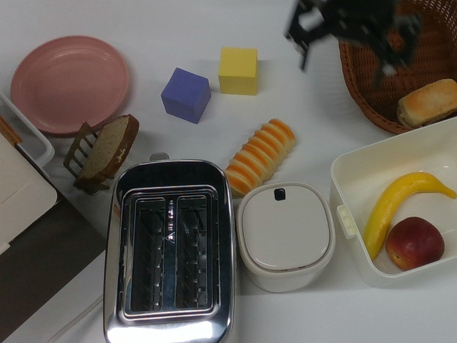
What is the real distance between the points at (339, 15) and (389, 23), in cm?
5.6
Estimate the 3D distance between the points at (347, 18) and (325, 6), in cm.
2.9
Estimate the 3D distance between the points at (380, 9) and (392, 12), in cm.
2.5
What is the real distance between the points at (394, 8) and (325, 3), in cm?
7.6
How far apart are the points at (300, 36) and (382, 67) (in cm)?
10.3
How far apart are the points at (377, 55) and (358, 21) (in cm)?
4.8
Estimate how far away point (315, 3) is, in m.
0.598
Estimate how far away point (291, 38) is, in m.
0.629
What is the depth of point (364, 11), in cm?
55.4
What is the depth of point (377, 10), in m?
0.554
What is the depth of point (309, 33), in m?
0.639
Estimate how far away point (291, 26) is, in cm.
61.7
